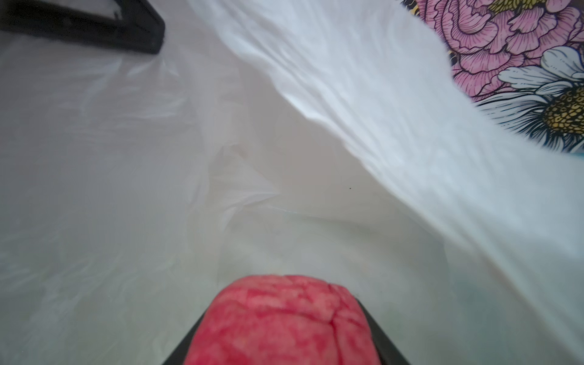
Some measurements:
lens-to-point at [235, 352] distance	2 in
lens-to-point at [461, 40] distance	15 in
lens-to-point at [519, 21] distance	13 in
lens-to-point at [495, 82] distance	15 in
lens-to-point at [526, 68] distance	14 in
